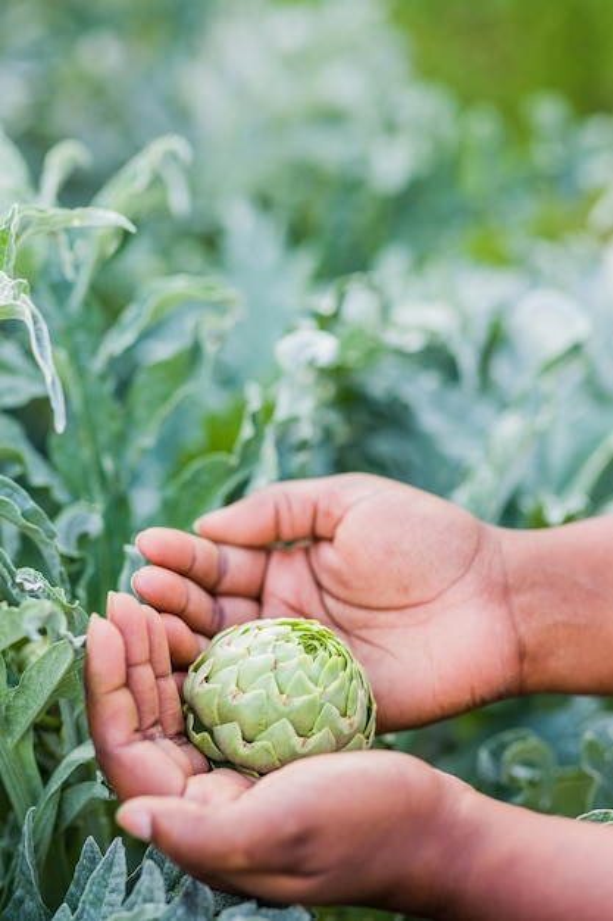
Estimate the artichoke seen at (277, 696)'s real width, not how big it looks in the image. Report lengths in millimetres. Approximately 80 mm.
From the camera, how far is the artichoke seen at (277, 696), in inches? Approximately 32.1 in.
